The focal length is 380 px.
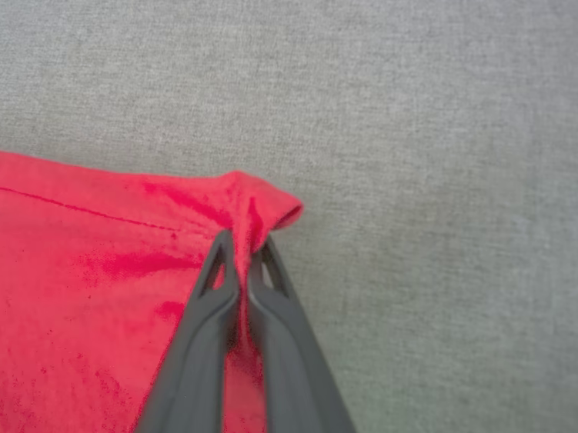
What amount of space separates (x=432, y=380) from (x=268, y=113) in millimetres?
127

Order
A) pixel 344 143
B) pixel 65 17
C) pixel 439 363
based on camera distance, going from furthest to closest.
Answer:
pixel 65 17 > pixel 344 143 > pixel 439 363

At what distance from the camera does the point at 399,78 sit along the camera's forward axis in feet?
0.569

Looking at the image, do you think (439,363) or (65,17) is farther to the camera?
(65,17)

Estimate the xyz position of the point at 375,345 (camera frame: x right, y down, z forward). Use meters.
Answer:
(0.032, 0.049, 0.146)

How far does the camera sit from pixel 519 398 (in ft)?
0.467

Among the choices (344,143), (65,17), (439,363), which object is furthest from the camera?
(65,17)

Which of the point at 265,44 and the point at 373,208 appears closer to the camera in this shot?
the point at 373,208

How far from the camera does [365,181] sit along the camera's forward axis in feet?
0.529

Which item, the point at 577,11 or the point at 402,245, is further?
the point at 577,11

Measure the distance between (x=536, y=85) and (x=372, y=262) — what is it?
10.4cm

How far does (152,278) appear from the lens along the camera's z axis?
5.90 inches

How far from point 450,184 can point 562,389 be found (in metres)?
0.083

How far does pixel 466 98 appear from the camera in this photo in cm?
17.0

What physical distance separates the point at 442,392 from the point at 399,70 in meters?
0.133

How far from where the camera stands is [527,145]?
0.536ft

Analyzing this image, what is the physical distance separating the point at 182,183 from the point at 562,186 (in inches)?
5.90

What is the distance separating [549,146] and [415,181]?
0.181ft

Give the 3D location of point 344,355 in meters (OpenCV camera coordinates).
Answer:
(0.021, 0.053, 0.146)

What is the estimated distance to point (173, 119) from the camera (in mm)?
173

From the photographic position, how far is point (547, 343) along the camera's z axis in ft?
0.478

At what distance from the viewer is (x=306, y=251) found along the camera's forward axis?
0.507 ft

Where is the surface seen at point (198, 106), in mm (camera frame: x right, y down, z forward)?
(-43, -52, 174)
